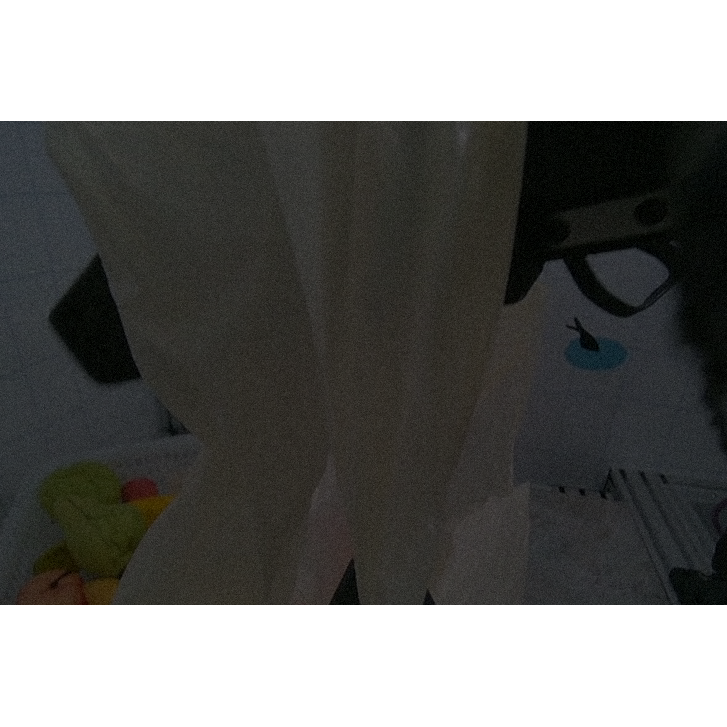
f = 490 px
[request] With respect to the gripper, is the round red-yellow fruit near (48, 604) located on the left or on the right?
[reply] Left, no doubt.
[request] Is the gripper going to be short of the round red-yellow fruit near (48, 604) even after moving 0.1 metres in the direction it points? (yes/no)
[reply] Yes.
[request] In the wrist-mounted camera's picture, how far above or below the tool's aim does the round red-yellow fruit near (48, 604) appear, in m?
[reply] Nudge it 0.235 metres down.
